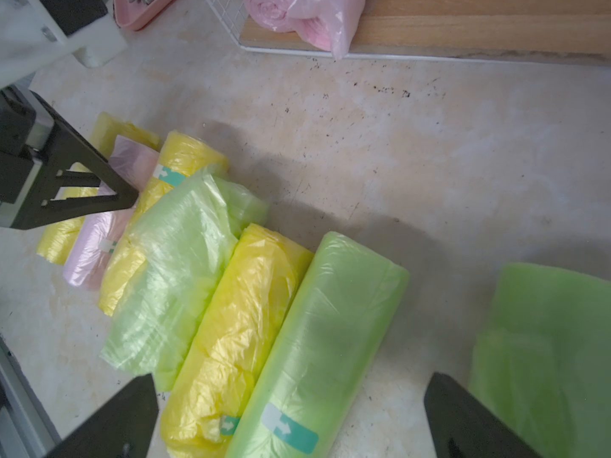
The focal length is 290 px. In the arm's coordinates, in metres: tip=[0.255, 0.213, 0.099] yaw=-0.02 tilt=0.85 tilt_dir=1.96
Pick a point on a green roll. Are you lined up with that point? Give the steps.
Green roll: at (323, 335)
Spot straight below the gripper: (336, 362)
Offset right in the image ≈ -0.005 m
Offset up in the image ≈ 0.011 m
Image right, in the arm's axes = (cos(yaw), sin(yaw)) = (cos(-0.02), sin(-0.02)) = (1.000, -0.020)
Image up, in the arm's axes = (-sin(yaw), cos(yaw)) = (0.020, 1.000)
Move = offset right · image right + offset up · image up = -0.005 · (1.000, -0.020) + 0.011 · (0.020, 1.000) = (-0.005, 0.011) m
Goal = tip + move = (0.255, 0.213) + (-0.005, 0.011) = (0.250, 0.224) m
Distance to move = √((-0.005)² + 0.011²) = 0.012 m
Lined up (within 0.02 m)? 0.012 < 0.02, so yes
